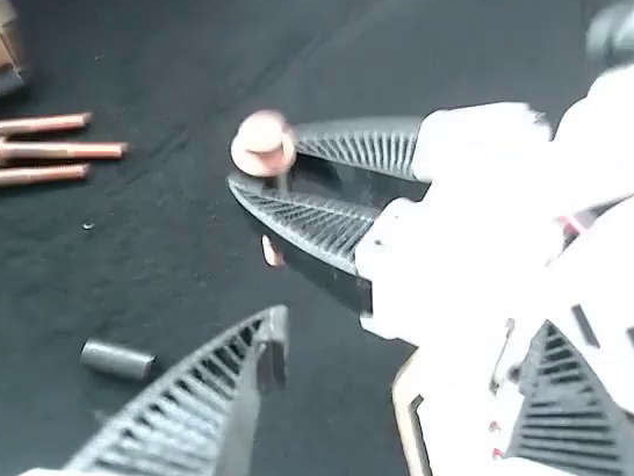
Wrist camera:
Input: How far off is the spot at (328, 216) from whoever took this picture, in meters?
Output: 0.181
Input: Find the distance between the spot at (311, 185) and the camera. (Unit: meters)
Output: 0.195
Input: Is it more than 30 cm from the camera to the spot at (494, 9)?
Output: Yes
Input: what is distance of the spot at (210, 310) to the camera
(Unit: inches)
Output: 12.8
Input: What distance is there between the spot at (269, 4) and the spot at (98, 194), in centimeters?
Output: 20.2
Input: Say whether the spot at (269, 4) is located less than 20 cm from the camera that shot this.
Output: No
